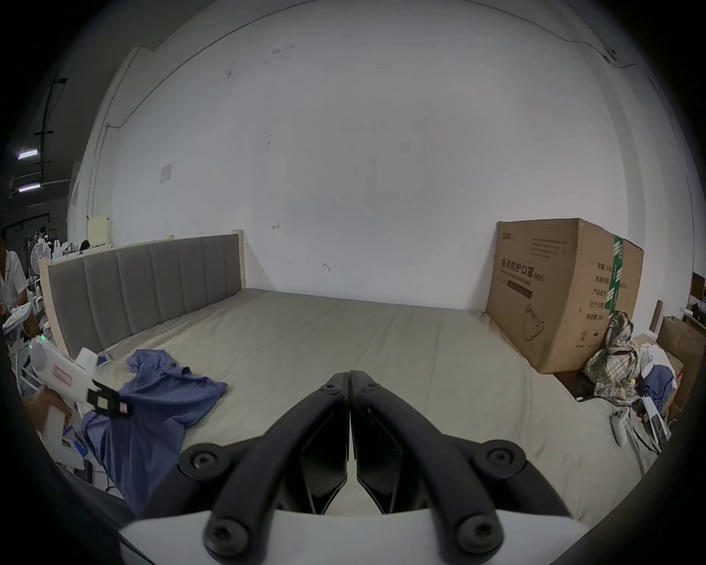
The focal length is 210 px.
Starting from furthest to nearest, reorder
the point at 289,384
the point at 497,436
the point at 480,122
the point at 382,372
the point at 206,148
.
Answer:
1. the point at 206,148
2. the point at 480,122
3. the point at 382,372
4. the point at 289,384
5. the point at 497,436

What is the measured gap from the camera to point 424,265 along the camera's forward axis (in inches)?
41.40

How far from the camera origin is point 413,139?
901 mm

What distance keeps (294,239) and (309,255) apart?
133mm

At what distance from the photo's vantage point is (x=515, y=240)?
2.429 feet

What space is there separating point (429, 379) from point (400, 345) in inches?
7.42

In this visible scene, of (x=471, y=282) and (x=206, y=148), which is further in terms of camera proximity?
(x=206, y=148)

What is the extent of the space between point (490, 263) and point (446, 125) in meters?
0.79

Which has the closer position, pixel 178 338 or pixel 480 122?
pixel 178 338

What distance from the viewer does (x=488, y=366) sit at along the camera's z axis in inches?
21.18

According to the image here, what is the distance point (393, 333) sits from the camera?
2.512ft

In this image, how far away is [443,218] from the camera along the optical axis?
3.195ft

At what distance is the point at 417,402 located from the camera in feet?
1.39

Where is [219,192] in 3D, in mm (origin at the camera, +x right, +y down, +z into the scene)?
(-949, -645, 1202)

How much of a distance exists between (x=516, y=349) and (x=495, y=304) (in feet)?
1.11

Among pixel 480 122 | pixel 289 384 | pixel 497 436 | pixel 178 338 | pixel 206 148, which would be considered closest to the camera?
pixel 497 436

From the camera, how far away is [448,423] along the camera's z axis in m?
0.35

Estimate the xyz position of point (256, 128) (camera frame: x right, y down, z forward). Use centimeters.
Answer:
(-64.2, -102.4, 104.4)

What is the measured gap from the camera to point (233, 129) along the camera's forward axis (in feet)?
3.52

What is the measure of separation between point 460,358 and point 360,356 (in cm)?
32.9

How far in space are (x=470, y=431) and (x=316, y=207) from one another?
1158 mm

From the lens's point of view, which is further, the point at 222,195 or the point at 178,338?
the point at 222,195

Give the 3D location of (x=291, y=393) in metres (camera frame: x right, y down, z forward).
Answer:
(-0.146, 0.261, 0.439)
